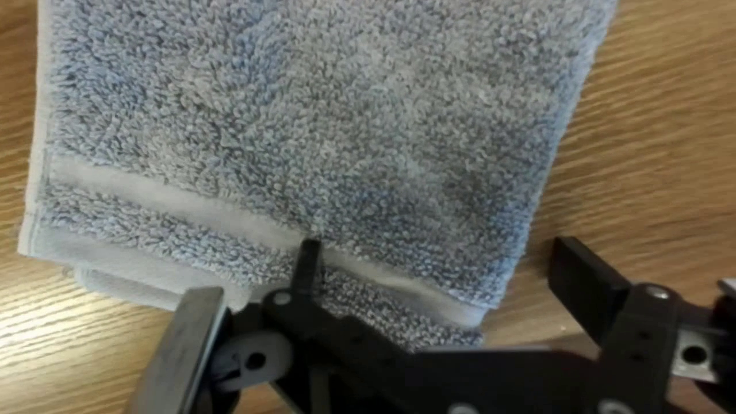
The camera's distance to the grey towel at (345, 115) comes out to 0.15 m.
The depth of the spot at pixel (45, 387) exceeds that of the spot at pixel (177, 141) by 0.04 m.
Relative to the camera, the spot at pixel (464, 334) sits at a depth of 0.17 m.
Looking through the camera, the spot at pixel (688, 273) is about 0.17 m away.
From where the picture was taken, the spot at pixel (534, 305) is about 0.17 m away.
Between the spot at pixel (534, 305) and the grey towel at (345, 115), the distance is 0.11 m.
Going straight from the spot at pixel (675, 26) to the spot at pixel (688, 273) covers 0.09 m.
The camera's distance to the spot at pixel (22, 278) is greater than its distance to the spot at pixel (675, 26) by 0.03 m.
